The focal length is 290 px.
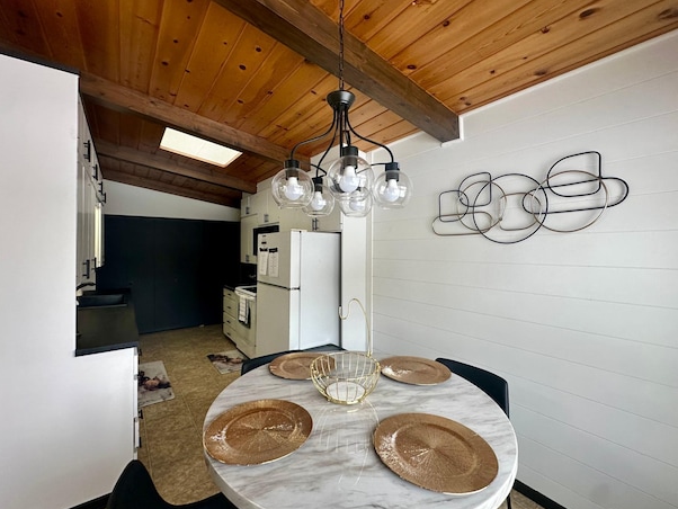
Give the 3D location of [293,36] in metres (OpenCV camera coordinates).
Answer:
(-0.21, -1.01, 1.34)

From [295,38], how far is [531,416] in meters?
2.44

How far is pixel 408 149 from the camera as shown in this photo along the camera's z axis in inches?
99.5

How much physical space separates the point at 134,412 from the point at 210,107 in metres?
2.30

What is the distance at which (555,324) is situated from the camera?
1690 millimetres

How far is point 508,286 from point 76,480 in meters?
2.70

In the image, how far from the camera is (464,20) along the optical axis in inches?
53.1

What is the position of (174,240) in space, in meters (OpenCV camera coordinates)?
(-2.94, -0.25, 5.21)

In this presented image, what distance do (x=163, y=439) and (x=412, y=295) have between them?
2227 millimetres

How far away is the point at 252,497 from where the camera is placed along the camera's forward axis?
2.43ft

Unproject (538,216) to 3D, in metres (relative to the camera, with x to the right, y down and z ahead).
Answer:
(1.16, -0.22, 1.73)

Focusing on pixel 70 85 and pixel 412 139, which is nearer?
pixel 70 85

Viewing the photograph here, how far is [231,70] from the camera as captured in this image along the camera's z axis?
1930mm

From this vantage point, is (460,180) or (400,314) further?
(400,314)

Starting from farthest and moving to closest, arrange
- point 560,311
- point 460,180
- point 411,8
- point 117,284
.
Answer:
1. point 117,284
2. point 460,180
3. point 560,311
4. point 411,8

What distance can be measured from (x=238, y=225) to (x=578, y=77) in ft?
17.6

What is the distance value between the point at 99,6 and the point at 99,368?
191 cm

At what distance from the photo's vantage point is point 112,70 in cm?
206

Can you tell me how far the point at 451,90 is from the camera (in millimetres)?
1887

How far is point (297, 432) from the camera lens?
98 cm

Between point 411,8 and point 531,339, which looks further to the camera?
point 531,339

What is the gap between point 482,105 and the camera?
1979mm

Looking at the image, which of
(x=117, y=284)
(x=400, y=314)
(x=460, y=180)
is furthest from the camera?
(x=117, y=284)
